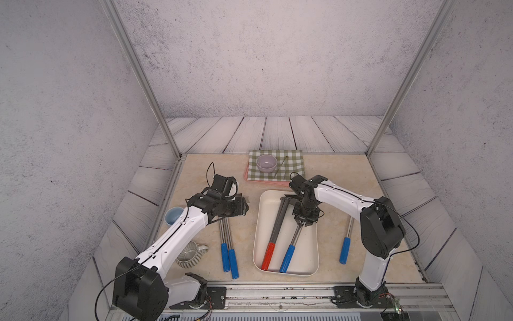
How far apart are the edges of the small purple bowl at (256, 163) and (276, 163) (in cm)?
11.1
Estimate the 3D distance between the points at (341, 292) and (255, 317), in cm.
32.8
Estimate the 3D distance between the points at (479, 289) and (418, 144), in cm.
54.6
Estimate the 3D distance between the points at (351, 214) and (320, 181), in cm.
15.2
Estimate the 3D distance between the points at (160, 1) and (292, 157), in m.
0.90
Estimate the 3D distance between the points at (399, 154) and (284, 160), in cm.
58.0
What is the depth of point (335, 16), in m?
0.75
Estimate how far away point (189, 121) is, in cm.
109.7
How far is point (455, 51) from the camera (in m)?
0.71
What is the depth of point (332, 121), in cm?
110.8
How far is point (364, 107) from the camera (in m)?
1.04
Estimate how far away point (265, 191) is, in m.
0.96
